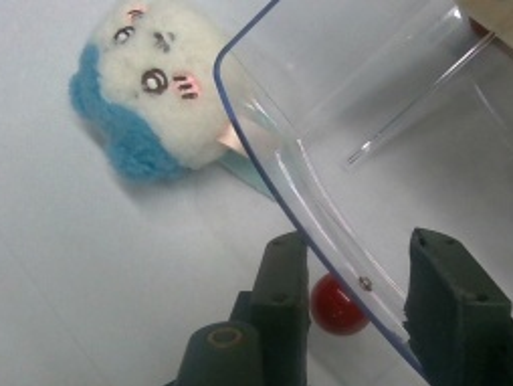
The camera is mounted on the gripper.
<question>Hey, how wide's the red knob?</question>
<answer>0.5 inches</answer>
